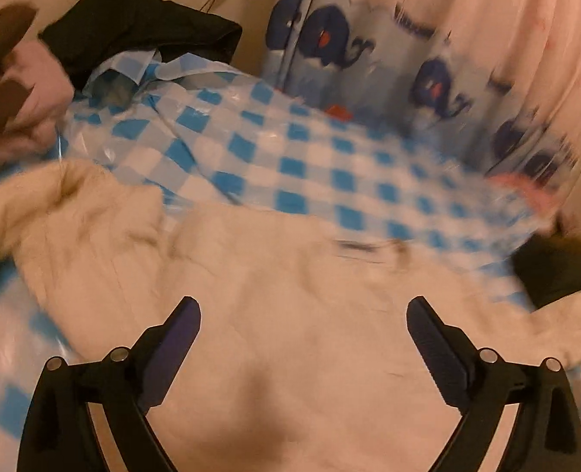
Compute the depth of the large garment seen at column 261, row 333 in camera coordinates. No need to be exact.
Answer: The estimated depth of the large garment seen at column 261, row 333 from the camera is 22 centimetres.
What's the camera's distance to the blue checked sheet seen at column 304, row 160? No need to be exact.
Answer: The depth of the blue checked sheet seen at column 304, row 160 is 54 centimetres.
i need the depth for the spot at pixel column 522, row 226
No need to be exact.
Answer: Looking through the camera, the spot at pixel column 522, row 226 is about 67 centimetres away.
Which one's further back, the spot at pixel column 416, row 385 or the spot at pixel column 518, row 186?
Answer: Out of the spot at pixel column 416, row 385 and the spot at pixel column 518, row 186, the one further from the camera is the spot at pixel column 518, row 186.
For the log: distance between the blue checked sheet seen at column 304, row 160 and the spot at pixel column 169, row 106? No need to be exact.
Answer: From the blue checked sheet seen at column 304, row 160 to the spot at pixel column 169, row 106 it is 30 centimetres.
